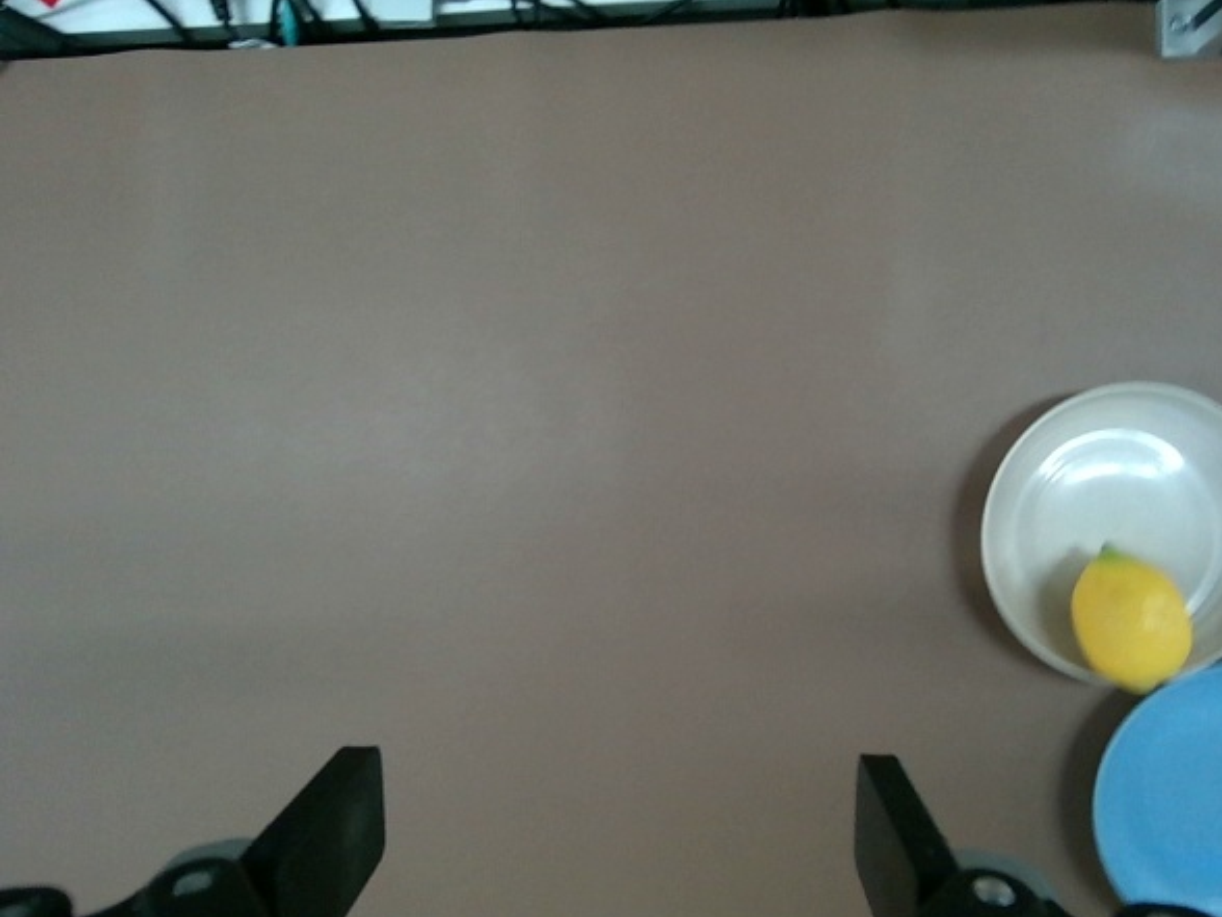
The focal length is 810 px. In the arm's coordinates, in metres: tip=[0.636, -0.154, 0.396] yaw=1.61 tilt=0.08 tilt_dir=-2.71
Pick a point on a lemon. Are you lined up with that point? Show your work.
Lemon: at (1129, 614)
Going straight down, the gripper lands at: (676, 572)
Gap right in the image ≈ 0.280 m
Gap up in the image ≈ -0.026 m
Image right, in the arm's axes = (cos(yaw), sin(yaw)) = (cos(1.61), sin(1.61)) = (-0.039, 0.999)
Image up, in the arm's axes = (-sin(yaw), cos(yaw)) = (-0.999, -0.039)
Move = gap right · image right + gap up · image up = 0.280 · (-0.039, 0.999) + (-0.026) · (-0.999, -0.039) = (0.015, 0.281) m
New position = tip + move = (0.636, -0.154) + (0.015, 0.281) = (0.651, 0.127) m
Length of the move = √(0.015² + 0.281²) = 0.281 m
Lined up (within 0.02 m)? 0.281 ≥ 0.02, so no
